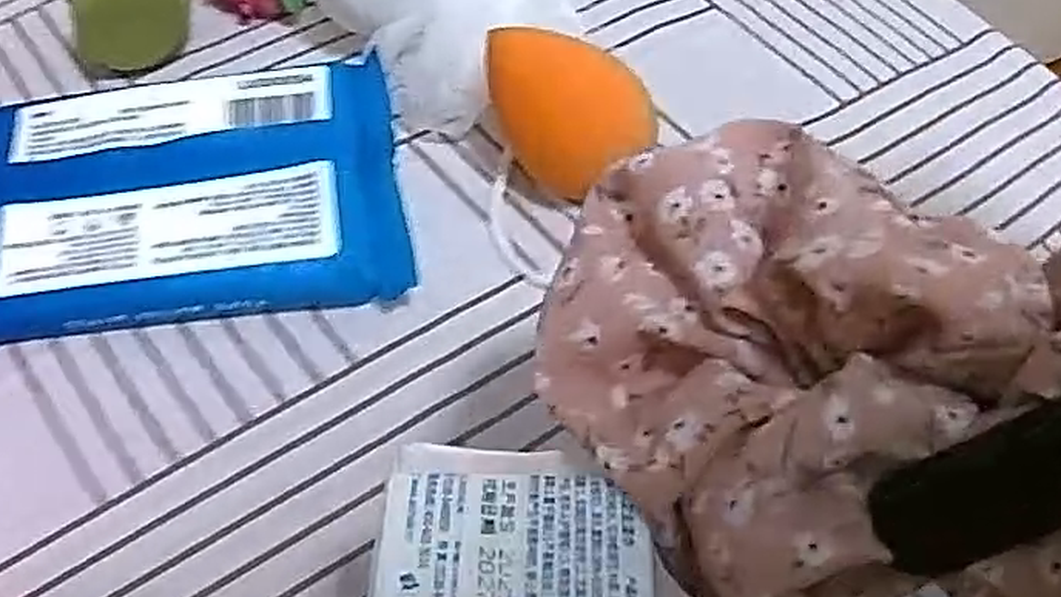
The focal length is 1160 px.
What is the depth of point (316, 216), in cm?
28.7
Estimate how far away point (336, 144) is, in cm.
29.7
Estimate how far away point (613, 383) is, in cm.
17.4
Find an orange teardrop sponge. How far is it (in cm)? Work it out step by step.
Pixel: (571, 107)
Edge pixels: (506, 138), (612, 57)
Apparent size = sqrt((612 - 506)^2 + (138 - 57)^2) = 133 px
Real size ≈ 3.5 cm
Distance = focal length * real size / apparent size = 1160 * 3.5 / 133 = 30.5 cm
